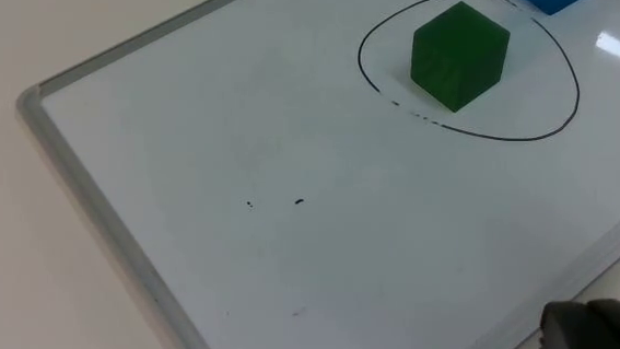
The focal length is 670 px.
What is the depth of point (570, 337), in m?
0.103
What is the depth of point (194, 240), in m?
0.452
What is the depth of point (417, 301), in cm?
41.5
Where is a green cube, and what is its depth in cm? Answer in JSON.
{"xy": [460, 48], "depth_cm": 47.3}
